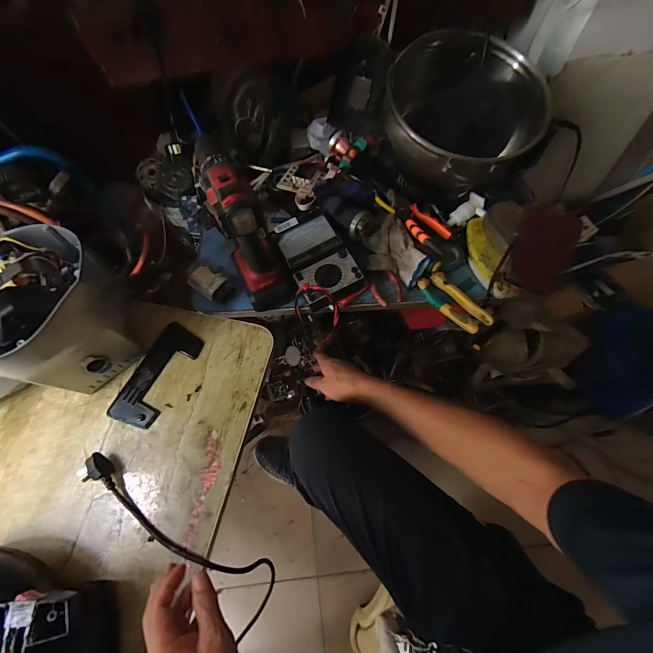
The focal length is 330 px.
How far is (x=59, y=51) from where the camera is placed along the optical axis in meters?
0.720

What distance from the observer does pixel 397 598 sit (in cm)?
44.0

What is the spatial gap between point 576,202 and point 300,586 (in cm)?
118.7

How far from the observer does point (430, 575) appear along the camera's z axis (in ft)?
1.380

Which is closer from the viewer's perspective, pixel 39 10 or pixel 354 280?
pixel 354 280

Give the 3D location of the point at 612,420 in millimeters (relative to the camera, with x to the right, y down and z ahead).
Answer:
(800, 264, 924)

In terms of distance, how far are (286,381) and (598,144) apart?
0.941 meters

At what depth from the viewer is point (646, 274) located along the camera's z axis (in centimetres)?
75.3

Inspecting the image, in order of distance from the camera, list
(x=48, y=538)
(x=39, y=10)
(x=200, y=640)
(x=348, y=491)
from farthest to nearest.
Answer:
(x=39, y=10), (x=48, y=538), (x=348, y=491), (x=200, y=640)

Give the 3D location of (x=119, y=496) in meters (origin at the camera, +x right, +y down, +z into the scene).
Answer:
(-0.300, 0.247, 0.477)

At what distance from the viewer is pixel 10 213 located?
0.629 m

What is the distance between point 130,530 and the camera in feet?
1.516

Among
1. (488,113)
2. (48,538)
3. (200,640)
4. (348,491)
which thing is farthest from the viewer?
(488,113)

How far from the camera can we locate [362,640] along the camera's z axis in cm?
71.1

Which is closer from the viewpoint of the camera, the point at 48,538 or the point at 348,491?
the point at 348,491

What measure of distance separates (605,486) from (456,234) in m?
0.469

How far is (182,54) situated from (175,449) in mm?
704

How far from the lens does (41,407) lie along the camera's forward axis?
0.546m

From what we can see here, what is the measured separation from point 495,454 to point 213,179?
46.7 cm

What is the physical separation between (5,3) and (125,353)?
2.409ft

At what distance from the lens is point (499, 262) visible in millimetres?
573

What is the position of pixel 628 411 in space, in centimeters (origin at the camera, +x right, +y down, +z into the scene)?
(84.6, 23.8, 92.5)

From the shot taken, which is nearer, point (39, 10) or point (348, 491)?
point (348, 491)
